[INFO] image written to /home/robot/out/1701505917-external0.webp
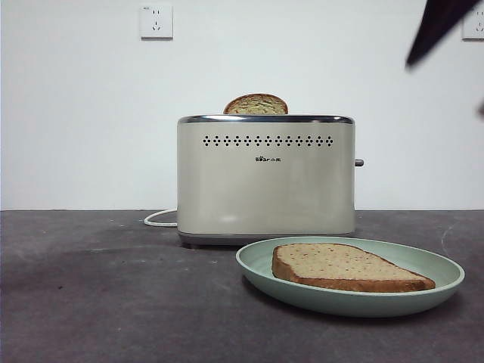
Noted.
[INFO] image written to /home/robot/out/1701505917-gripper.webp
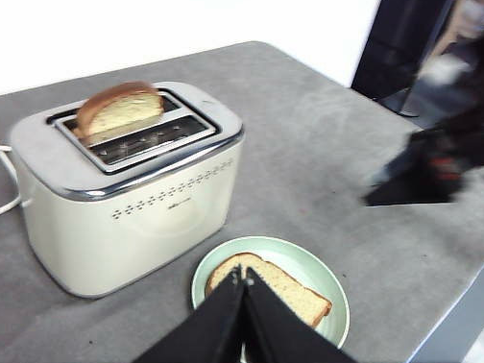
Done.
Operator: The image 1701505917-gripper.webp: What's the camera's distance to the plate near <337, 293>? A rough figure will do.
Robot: around 567 mm
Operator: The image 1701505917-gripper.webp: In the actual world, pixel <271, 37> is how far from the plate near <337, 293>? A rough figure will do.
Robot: around 971 mm
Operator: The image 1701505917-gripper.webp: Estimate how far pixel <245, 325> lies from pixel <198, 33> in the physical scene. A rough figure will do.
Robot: around 1090 mm
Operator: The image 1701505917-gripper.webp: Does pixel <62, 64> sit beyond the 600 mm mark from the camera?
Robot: yes
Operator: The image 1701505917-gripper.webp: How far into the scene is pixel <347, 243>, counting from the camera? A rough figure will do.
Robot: around 676 mm
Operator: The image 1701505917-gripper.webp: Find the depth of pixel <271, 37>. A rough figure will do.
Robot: around 1341 mm
